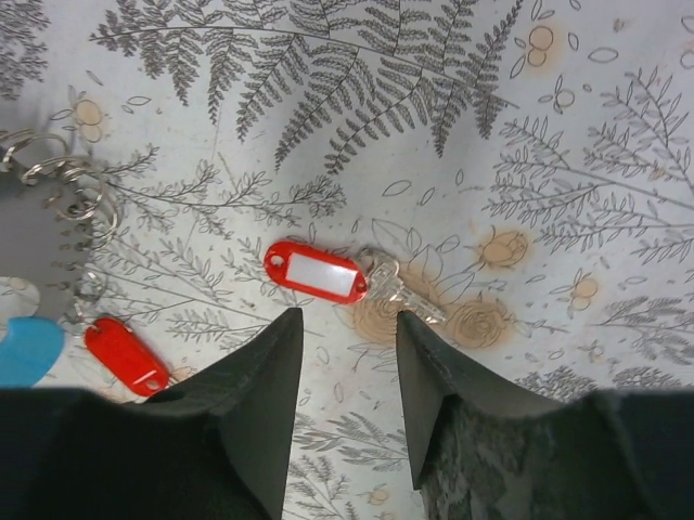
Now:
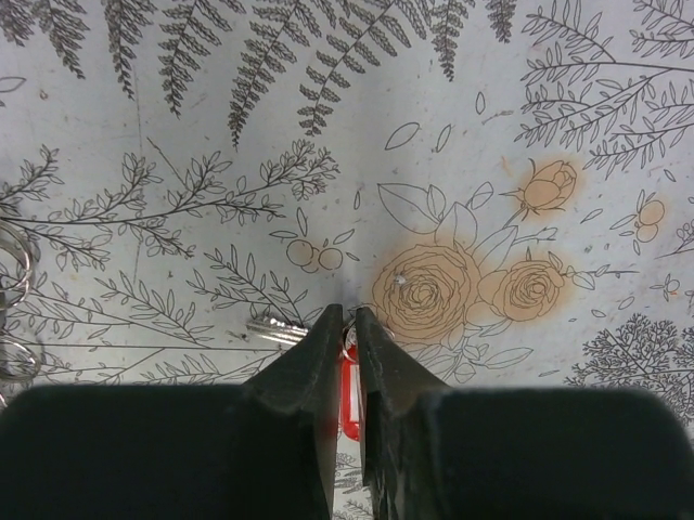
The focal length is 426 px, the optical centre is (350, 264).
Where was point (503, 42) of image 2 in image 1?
[484, 138]
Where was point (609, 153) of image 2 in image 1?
[556, 235]
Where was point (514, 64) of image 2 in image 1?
[490, 155]
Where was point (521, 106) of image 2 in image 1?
[490, 186]
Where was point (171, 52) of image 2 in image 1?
[248, 100]
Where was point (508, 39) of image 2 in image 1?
[487, 137]
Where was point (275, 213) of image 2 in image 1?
[294, 223]
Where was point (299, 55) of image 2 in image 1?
[334, 119]
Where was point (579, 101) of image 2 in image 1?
[537, 191]
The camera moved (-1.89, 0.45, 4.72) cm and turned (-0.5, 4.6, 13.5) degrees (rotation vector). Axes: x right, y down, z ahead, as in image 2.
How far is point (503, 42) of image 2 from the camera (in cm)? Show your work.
Same point in image 1: (484, 138)
Lens distortion: small
With the camera's turn undone = (484, 138) rotated by (0.5, -4.6, -13.5) degrees = (415, 113)
Disparity in x = 415 - 503 = -88 px
Pixels from centre = 415 - 350 = 65 px
Depth = (focal length · move right - pixels from centre · move ahead) / disparity = (426 · (-1.89) - 65 · 4.72) / (-88) = (-805.14 - 306.8) / (-88) = -1111.94 / (-88) = 12.6 cm
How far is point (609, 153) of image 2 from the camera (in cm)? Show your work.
Same point in image 1: (556, 235)
Lens distortion: small
With the camera's turn undone = (556, 235) rotated by (0.5, -4.6, -13.5) degrees = (503, 190)
Disparity in x = 503 - 609 = -106 px
Pixels from centre = 503 - 350 = 153 px
Depth = (focal length · move right - pixels from centre · move ahead) / disparity = (426 · (-1.89) - 153 · 4.72) / (-106) = (-805.14 - 722.16) / (-106) = -1527.3 / (-106) = 14.4 cm
